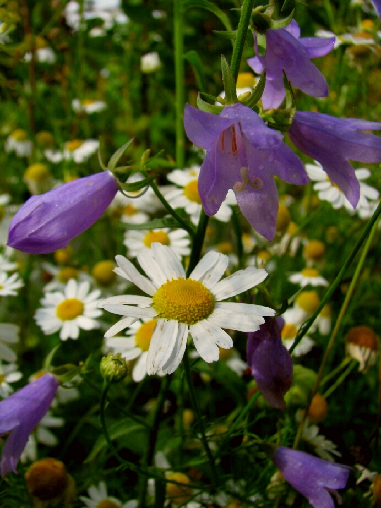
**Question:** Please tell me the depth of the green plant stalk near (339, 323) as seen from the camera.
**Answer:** Close to 182 millimetres.

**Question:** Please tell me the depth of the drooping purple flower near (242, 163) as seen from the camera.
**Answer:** Close to 154 millimetres.

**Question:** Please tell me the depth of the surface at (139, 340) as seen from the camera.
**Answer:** Close to 206 millimetres.

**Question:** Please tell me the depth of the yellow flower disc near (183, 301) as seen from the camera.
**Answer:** Close to 156 millimetres.

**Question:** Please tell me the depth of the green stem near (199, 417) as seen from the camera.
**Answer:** Close to 161 millimetres.

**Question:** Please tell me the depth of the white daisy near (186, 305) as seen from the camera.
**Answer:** Close to 155 millimetres.

